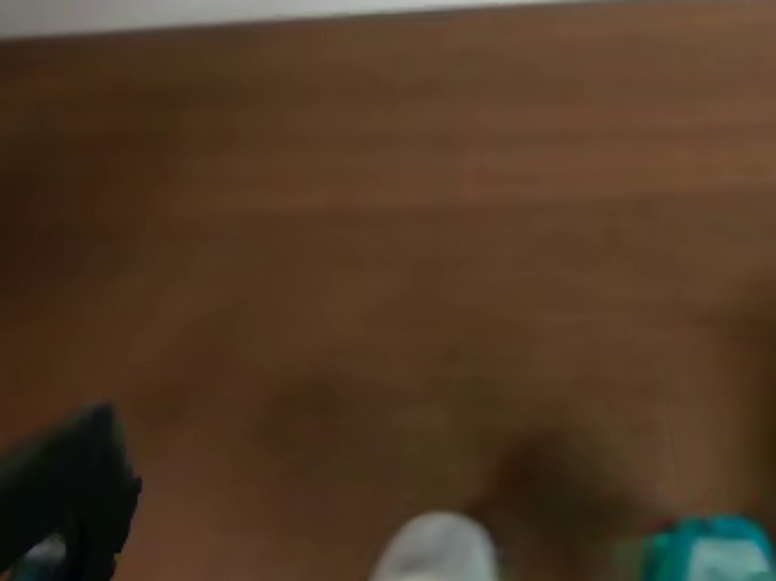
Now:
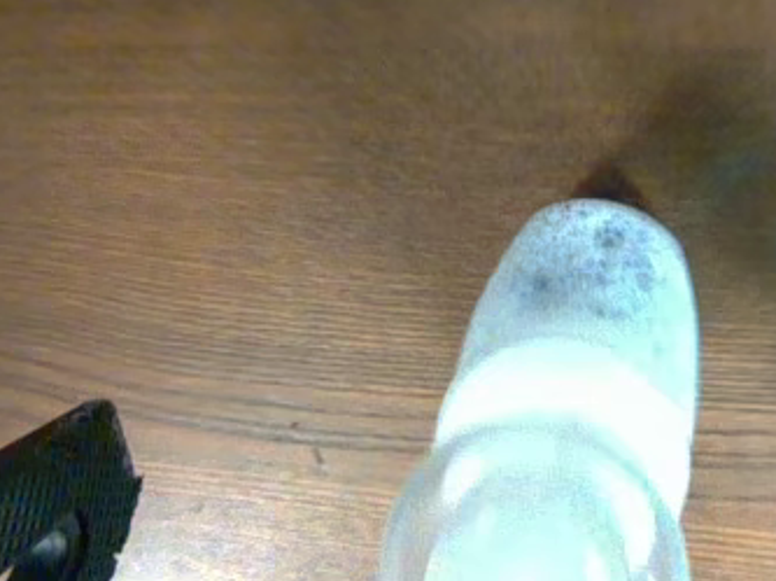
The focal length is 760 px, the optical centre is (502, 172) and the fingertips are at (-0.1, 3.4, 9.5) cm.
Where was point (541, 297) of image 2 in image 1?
[412, 567]
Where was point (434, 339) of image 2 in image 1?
out of view
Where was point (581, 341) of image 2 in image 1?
out of view
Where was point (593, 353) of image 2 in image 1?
out of view
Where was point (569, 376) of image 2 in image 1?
out of view
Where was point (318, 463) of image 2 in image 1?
out of view
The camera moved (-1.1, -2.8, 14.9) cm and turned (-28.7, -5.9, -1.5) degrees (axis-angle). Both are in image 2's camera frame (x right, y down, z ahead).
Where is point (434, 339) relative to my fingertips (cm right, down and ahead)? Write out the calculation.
In image 1: out of view, so can't triangulate
Depth by eye ~ 25.4 cm
Right of the camera = (x - centre x) * depth / focal length = (434 - 502) * 25.4 / 760 = -2.3 cm
Down from the camera = (y - centre y) * depth / focal length = (339 - 172) * 25.4 / 760 = 5.6 cm
From the fingertips = (right, down, depth) - fingertips = (-2.3, 5.6, 25.4) - (-0.1, 3.4, 9.5) = (-2.2, 2.2, 15.9) cm
Between the fingers? no
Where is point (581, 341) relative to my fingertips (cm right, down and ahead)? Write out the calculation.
In image 1: out of view, so can't triangulate
Depth by eye ~ 13.3 cm
Right of the camera = (x - centre x) * depth / focal length = (581 - 502) * 13.3 / 760 = 1.4 cm
Down from the camera = (y - centre y) * depth / focal length = (341 - 172) * 13.3 / 760 = 3.0 cm
From the fingertips = (right, down, depth) - fingertips = (1.4, 3.0, 13.3) - (-0.1, 3.4, 9.5) = (1.5, -0.4, 3.8) cm
Between the fingers? no
